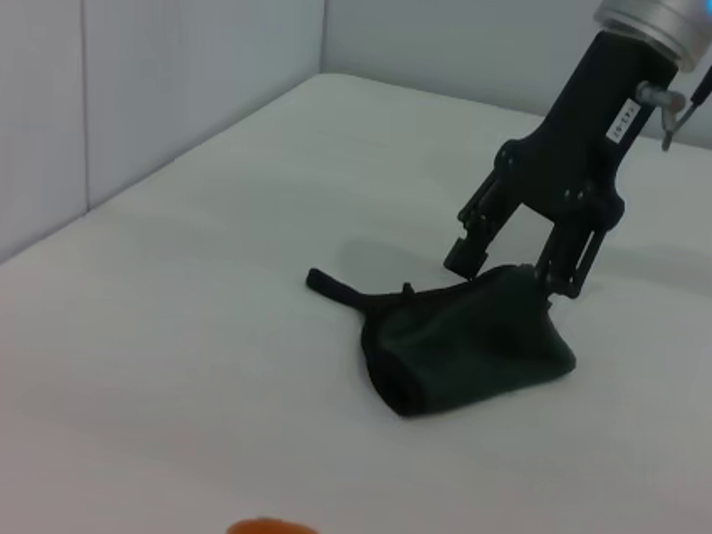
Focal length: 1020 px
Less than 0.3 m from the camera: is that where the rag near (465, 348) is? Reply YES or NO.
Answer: NO.
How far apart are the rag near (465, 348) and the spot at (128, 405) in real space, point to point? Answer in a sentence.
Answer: Going straight from the rag near (465, 348) to the spot at (128, 405) covers 0.172 m.
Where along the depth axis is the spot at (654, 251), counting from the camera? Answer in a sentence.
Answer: The z-distance from the camera to the spot at (654, 251) is 0.706 m.
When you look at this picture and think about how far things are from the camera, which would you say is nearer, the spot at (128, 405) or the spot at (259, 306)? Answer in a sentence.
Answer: The nearer to the camera, of the spot at (128, 405) and the spot at (259, 306), is the spot at (128, 405).
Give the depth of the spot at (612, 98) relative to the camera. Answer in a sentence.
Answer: The camera's distance to the spot at (612, 98) comes out to 0.520 m.
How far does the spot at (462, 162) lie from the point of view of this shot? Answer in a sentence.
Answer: The range from the camera to the spot at (462, 162) is 0.816 m.
